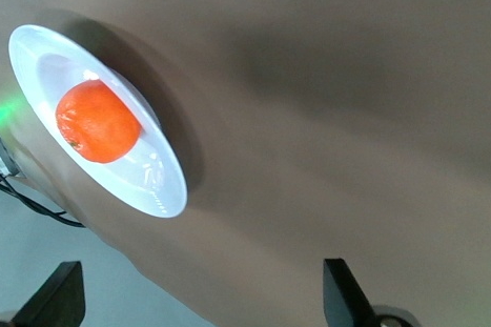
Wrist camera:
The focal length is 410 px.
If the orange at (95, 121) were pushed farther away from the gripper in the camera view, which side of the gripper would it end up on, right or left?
left
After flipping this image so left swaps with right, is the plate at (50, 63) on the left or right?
right
